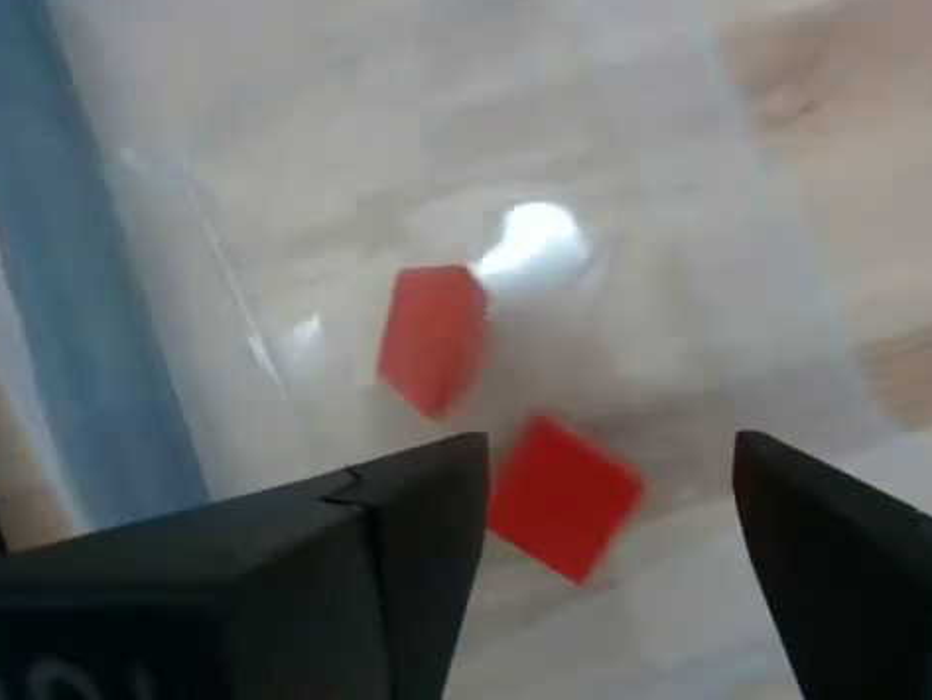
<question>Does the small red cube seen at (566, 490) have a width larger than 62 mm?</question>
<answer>Nope</answer>
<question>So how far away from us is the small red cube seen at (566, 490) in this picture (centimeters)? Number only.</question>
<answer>15.0</answer>
